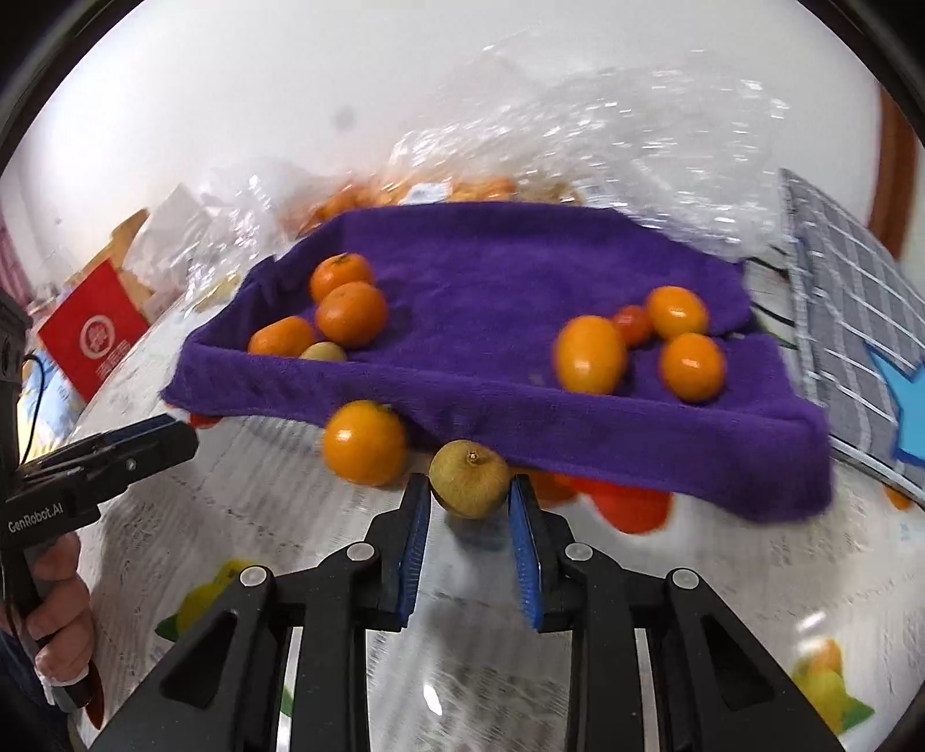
Pushing the purple towel located at column 492, row 290 to the small yellow-brown fruit located at column 470, row 478 moves it, in depth from the camera, closer
toward the purple towel located at column 492, row 290, the camera-relative depth direction for the loose orange located at column 365, row 443: farther
In this shot, the vertical image direction of the small yellow-brown fruit located at column 470, row 478 with respect to the purple towel located at column 492, row 290 is down.
